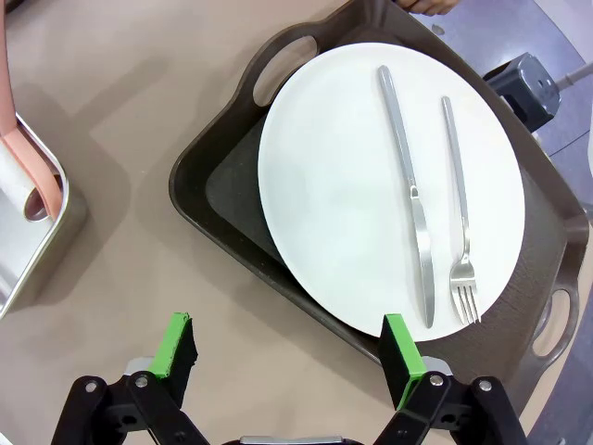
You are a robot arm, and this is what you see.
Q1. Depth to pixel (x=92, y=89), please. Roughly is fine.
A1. 0.23 meters

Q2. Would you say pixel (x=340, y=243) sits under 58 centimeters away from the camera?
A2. yes

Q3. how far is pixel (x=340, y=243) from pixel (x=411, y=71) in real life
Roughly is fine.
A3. 0.18 meters

